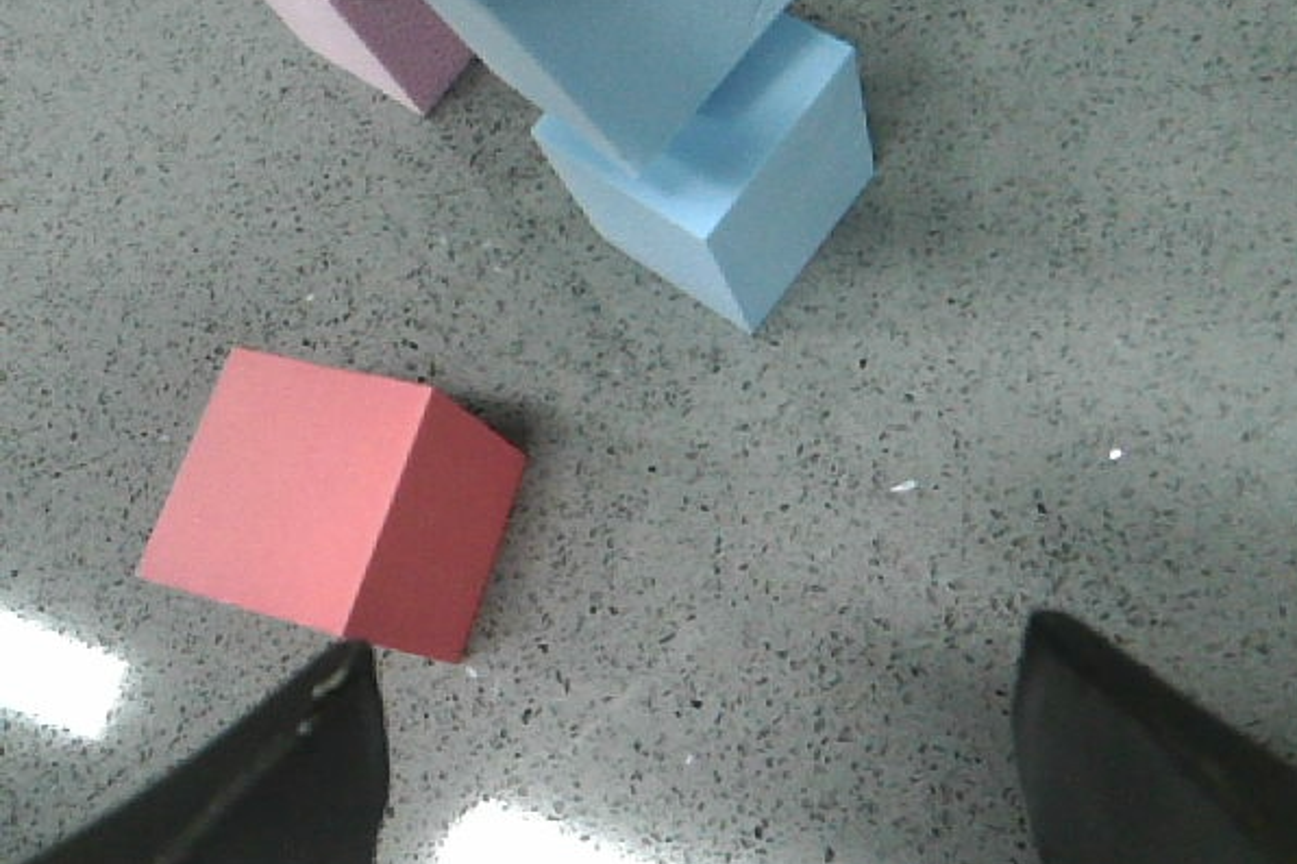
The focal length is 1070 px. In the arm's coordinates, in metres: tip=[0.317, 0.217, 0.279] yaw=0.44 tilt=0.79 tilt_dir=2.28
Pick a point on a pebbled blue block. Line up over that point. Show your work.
Pebbled blue block: pixel (616, 46)
Where the gripper would land: (894, 795)
Error right in the picture ~ -0.027 m
Error up in the picture ~ 0.131 m
Picture right, in the arm's axes = (cos(yaw), sin(yaw)) = (cos(0.44), sin(0.44)) = (0.905, 0.426)
Picture up, in the arm's axes = (-sin(yaw), cos(yaw)) = (-0.426, 0.905)
Move = error right * picture right + error up * picture up = -0.027 * (0.905, 0.426) + 0.131 * (-0.426, 0.905) = (-0.080, 0.107) m
New position = tip + move = (0.317, 0.217) + (-0.080, 0.107) = (0.237, 0.324) m
Distance to move = sqrt((-0.080)**2 + 0.107**2) = 0.134 m
Lined up before moving (within 0.02 m)? 0.134 >= 0.02, so no
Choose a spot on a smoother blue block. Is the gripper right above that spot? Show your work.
Smoother blue block: pixel (727, 216)
Where the gripper would land: (894, 795)
Error right in the picture ~ -0.020 m
Error up in the picture ~ 0.127 m
Picture right, in the arm's axes = (cos(yaw), sin(yaw)) = (cos(0.44), sin(0.44)) = (0.905, 0.426)
Picture up, in the arm's axes = (-sin(yaw), cos(yaw)) = (-0.426, 0.905)
Move = error right * picture right + error up * picture up = -0.020 * (0.905, 0.426) + 0.127 * (-0.426, 0.905) = (-0.072, 0.106) m
New position = tip + move = (0.317, 0.217) + (-0.072, 0.106) = (0.245, 0.323) m
Distance to move = sqrt((-0.072)**2 + 0.106**2) = 0.128 m
Lined up (within 0.02 m)? 0.128 >= 0.02, so no
